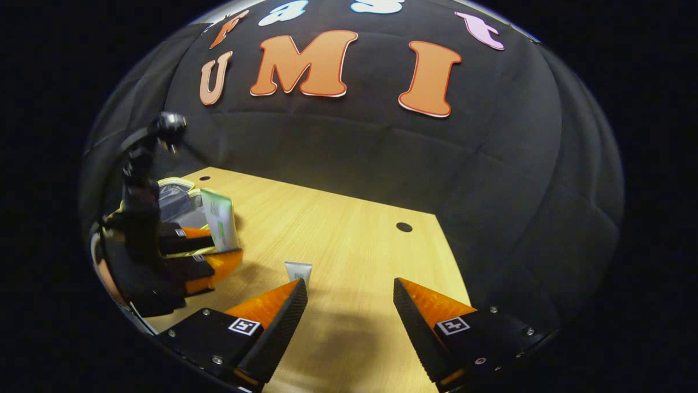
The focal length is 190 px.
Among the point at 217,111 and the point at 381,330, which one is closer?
the point at 381,330

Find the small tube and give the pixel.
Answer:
(298,272)

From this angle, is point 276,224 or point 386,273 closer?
point 386,273

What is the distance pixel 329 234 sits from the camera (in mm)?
439

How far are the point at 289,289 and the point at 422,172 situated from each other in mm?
566

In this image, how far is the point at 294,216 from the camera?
490mm

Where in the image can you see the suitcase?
(176, 195)

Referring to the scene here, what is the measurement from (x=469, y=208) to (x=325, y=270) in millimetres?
560

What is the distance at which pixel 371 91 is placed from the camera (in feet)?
1.586

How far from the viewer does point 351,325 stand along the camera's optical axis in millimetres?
225

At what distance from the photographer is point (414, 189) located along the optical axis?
615 millimetres

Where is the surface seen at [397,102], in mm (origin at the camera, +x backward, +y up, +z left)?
(-486, 316, -142)

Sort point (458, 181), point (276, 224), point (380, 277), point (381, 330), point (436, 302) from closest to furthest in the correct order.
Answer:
point (436, 302), point (381, 330), point (380, 277), point (276, 224), point (458, 181)

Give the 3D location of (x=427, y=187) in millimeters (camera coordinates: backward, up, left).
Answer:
(-600, 40, -264)

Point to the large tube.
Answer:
[220,225]

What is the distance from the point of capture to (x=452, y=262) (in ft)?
1.338

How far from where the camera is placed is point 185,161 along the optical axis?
616 millimetres

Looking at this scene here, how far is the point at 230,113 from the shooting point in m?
0.589

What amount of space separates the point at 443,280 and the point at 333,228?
0.303 metres

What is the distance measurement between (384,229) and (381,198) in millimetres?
185
